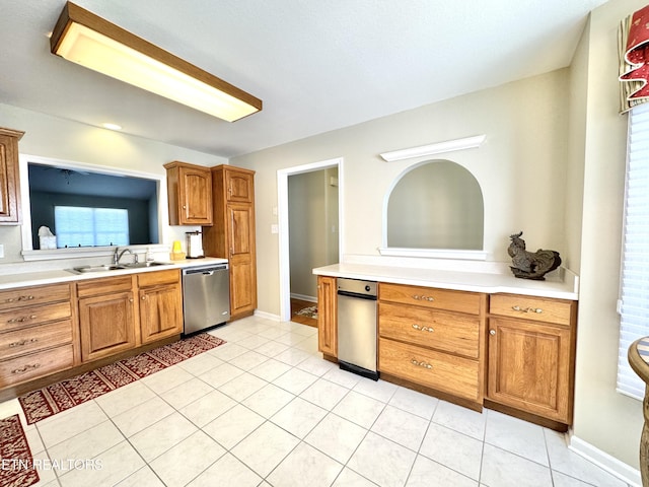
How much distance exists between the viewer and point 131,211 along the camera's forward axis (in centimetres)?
312

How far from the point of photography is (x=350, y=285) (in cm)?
227

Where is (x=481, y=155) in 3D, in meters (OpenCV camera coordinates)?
(1.32, -0.74, 2.14)

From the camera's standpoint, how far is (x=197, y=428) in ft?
5.47

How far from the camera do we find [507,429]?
1.64 m

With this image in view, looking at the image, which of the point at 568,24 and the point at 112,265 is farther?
the point at 112,265

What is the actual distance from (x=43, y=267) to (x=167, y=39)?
254 cm

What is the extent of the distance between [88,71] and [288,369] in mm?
2823

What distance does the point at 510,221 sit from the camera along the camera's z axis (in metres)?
2.05

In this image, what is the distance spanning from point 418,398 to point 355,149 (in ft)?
8.02

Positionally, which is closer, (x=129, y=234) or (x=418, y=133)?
(x=418, y=133)

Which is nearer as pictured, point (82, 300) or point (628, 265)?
point (628, 265)

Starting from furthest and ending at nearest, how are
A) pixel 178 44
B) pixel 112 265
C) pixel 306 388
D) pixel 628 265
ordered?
pixel 112 265, pixel 306 388, pixel 178 44, pixel 628 265

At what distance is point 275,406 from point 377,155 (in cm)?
246

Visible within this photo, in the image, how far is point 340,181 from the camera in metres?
2.95

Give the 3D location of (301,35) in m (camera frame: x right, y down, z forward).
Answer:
(-0.14, -1.25, 1.53)

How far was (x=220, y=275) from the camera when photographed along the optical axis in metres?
3.37

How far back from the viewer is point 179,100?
1993 millimetres

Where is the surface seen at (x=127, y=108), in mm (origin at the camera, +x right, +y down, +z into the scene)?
(-1848, -1268, 2373)

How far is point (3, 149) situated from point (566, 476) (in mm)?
4449

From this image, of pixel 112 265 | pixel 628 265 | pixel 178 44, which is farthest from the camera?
pixel 112 265

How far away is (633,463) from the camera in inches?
50.3

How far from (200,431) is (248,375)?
2.11 ft
